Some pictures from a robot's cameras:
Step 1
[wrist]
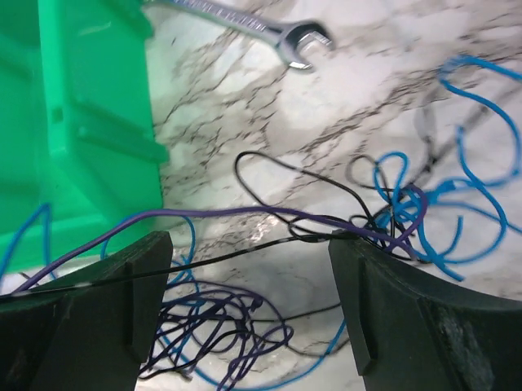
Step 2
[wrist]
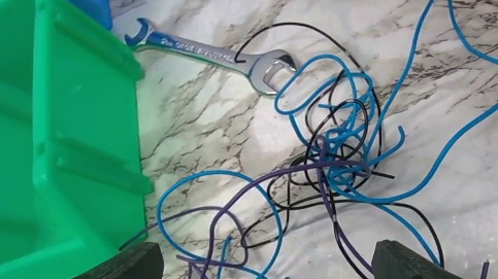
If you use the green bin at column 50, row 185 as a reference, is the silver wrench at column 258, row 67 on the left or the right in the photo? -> right
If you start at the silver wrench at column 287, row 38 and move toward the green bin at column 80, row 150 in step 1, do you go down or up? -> down
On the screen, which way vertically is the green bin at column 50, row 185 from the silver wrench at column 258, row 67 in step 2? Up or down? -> down
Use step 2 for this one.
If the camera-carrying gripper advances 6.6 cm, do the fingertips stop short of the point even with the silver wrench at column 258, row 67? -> yes
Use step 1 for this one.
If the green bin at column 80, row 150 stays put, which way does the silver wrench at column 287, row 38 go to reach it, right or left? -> left
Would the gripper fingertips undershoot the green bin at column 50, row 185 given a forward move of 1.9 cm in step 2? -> yes
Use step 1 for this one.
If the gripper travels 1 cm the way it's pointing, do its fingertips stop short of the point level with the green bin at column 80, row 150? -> yes
